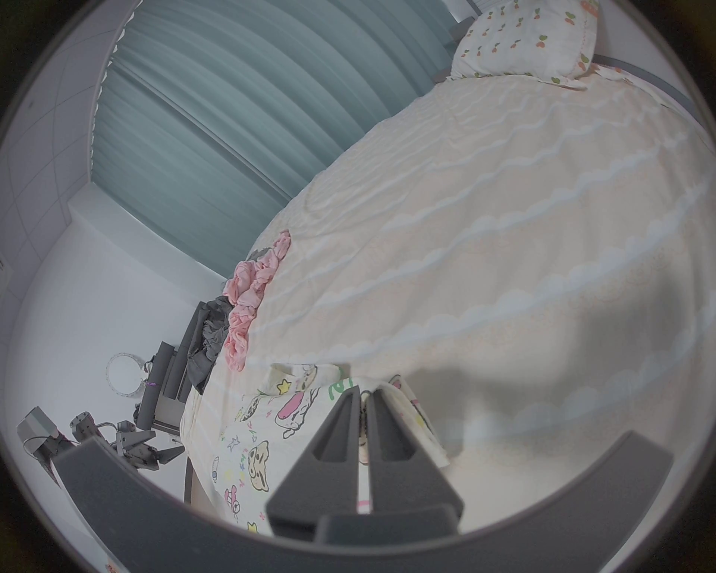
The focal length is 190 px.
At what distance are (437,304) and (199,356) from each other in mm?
795

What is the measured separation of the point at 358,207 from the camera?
365mm

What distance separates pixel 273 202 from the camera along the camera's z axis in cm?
145.6

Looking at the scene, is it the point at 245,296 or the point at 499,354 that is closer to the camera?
the point at 499,354

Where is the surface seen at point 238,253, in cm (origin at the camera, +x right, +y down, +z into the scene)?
(-134.0, -37.8, 195.5)

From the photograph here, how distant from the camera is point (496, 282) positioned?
0.417 ft

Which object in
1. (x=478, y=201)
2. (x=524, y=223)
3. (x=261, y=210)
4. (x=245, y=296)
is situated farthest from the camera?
(x=261, y=210)

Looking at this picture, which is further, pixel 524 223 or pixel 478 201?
pixel 478 201

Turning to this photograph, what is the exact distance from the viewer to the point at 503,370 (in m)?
0.098

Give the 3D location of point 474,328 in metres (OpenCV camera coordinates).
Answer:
(0.084, 0.029, 0.124)

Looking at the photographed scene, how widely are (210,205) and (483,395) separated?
214.9 cm

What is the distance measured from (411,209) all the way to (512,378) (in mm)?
216

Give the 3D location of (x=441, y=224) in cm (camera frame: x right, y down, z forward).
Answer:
(9.1, -6.8, 19.4)

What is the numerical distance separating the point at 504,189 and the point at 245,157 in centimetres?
164.6

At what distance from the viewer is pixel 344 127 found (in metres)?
1.012

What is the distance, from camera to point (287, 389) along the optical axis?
0.723ft

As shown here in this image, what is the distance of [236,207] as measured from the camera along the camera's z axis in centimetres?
148.2

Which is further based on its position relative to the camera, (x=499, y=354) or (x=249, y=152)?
(x=249, y=152)

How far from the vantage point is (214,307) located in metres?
0.668

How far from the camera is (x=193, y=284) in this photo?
1.991 m

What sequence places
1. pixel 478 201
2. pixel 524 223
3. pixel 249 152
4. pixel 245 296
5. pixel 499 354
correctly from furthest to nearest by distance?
pixel 249 152, pixel 245 296, pixel 478 201, pixel 524 223, pixel 499 354

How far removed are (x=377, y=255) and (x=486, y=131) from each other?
27.2cm

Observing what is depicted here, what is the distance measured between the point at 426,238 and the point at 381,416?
0.588ft
